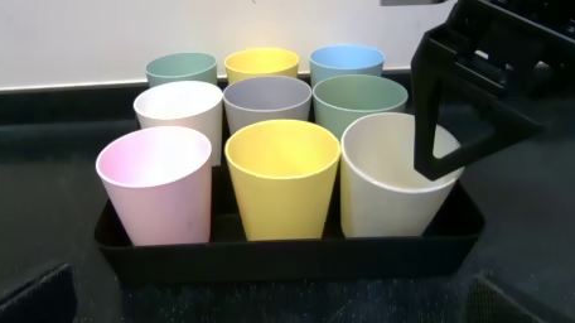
If the camera pans right, will the pink cup at (153, 164) drift toward the middle of the frame? Format: JSON
Answer: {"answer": "no"}
A curtain drawn across the picture starting from the left side would cover which first, the yellow cup at (283, 152) or the pink cup at (153, 164)? Format: JSON
Answer: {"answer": "the pink cup"}
